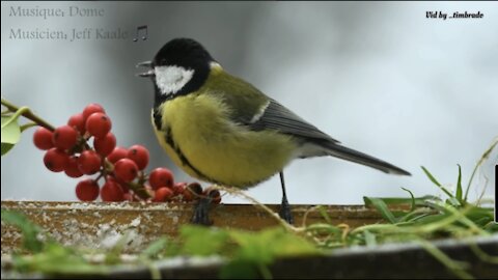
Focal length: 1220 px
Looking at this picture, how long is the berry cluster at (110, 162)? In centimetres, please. My estimate is 8.0 centimetres.
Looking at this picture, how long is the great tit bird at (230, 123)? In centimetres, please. My estimate is 13.6 centimetres.
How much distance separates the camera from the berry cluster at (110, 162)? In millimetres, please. 513 millimetres, roughly.
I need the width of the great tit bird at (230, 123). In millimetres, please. Approximately 69 millimetres.
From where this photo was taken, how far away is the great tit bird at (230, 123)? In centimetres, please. I'd say 57.2 centimetres.
